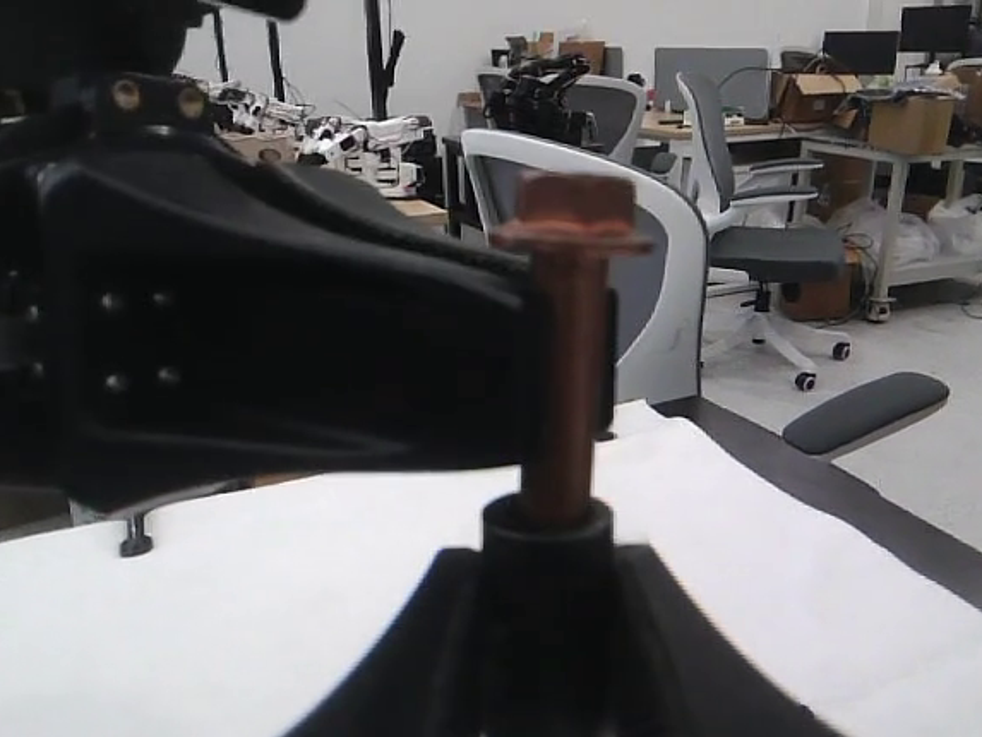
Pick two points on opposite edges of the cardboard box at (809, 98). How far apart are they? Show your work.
True size ≈ 28.1 cm
Opposite edges: (775, 98), (844, 98)
Apparent size = 844 − 775 = 69 px
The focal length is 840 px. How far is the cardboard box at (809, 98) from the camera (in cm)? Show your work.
Distance = focal length × true size / apparent size = 840 × 28.1 / 69 = 342.1 cm
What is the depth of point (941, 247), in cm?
362.4
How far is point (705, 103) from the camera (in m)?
2.925
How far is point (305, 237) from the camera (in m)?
0.120
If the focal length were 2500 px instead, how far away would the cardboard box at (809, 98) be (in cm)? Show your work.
Distance = focal length × true size / apparent size = 2500 × 28.1 / 69 = 1018.1 cm
